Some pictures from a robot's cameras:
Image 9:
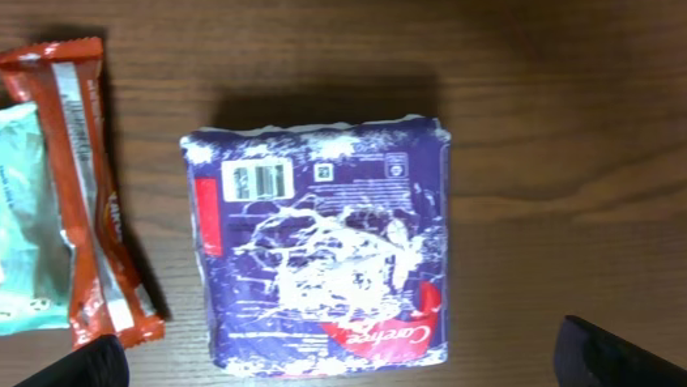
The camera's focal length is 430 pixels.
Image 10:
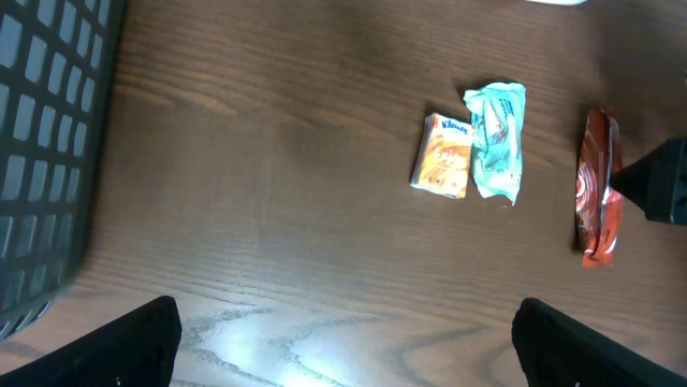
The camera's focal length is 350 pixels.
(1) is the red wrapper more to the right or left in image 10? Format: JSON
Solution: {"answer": "right"}
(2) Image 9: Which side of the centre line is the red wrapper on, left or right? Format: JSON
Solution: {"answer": "left"}
